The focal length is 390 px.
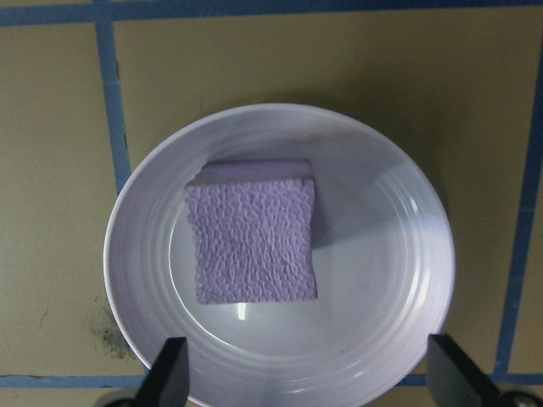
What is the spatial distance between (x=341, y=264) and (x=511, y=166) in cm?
11.4

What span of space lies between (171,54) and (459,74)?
0.158m

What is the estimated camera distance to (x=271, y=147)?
8.63 inches

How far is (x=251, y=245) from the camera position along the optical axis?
7.11 inches

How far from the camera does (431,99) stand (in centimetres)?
21.8

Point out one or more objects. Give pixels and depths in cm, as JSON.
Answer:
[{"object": "purple block", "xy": [255, 242], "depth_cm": 18.0}]

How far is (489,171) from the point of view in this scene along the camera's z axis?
22.8 centimetres

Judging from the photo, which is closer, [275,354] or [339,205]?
[339,205]

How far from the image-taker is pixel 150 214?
0.744 feet

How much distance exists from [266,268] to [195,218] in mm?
40

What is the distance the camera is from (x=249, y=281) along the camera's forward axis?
7.29 inches

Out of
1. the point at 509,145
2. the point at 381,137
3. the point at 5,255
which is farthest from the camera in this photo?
the point at 5,255

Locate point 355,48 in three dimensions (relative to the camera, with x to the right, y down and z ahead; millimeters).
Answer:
(43, -83, 212)

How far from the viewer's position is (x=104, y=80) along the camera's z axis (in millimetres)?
222

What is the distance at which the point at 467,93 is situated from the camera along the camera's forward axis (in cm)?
21.7

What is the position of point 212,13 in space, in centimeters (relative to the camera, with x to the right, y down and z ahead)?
(-3.4, -10.1, 21.0)

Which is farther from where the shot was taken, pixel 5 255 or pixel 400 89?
pixel 5 255

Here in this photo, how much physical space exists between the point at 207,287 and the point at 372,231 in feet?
0.348
